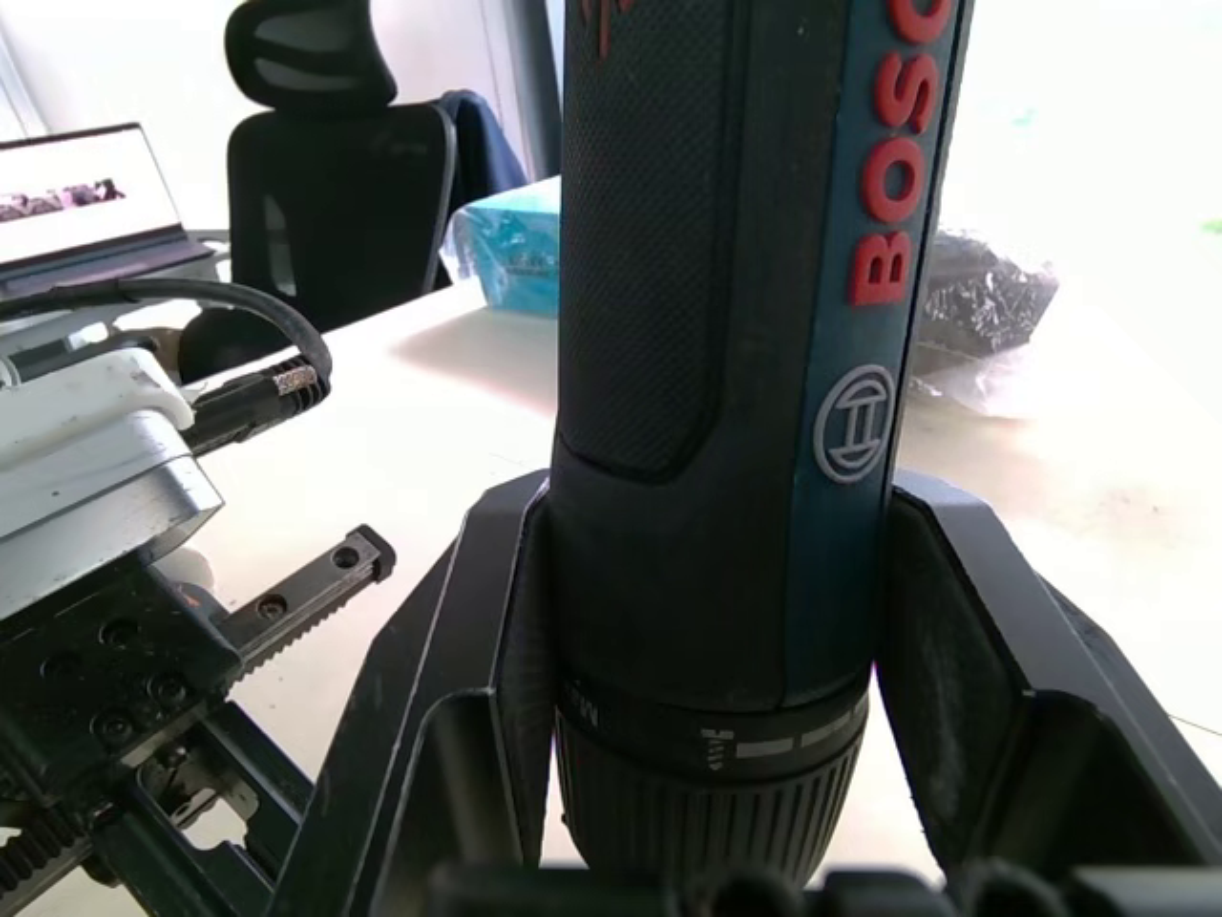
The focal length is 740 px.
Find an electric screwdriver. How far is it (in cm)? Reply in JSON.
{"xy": [757, 142], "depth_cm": 5.9}
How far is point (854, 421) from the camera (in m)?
0.067
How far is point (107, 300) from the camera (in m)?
0.163
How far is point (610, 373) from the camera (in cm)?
6.9
